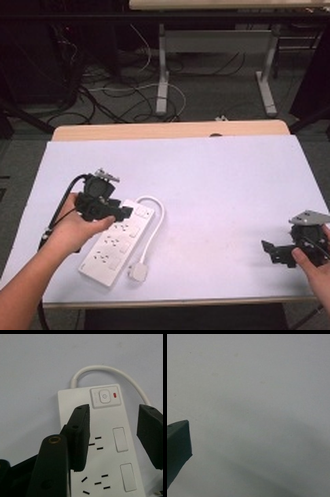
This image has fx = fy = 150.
<question>I need to know if the small red indicator at [115, 395] is closer than 40cm to the camera. (Y/N)</question>
<answer>Y</answer>
<question>I need to know if the power switch at [104, 397] is closer than 40cm to the camera. (Y/N)</question>
<answer>Y</answer>
<question>I need to know if point [124, 427] is closer than 40cm to the camera. (Y/N)</question>
<answer>Y</answer>
<question>I need to know if point [22, 451] is closer than 40cm to the camera. (Y/N)</question>
<answer>Y</answer>
<question>I need to know if point [28, 380] is closer than 50cm to the camera. (Y/N)</question>
<answer>Y</answer>
<question>I need to know if point [82, 479] is closer than 40cm to the camera. (Y/N)</question>
<answer>Y</answer>
<question>How far off is point [147, 458] from whoever took this picture (cm)?</question>
<answer>19.1cm</answer>
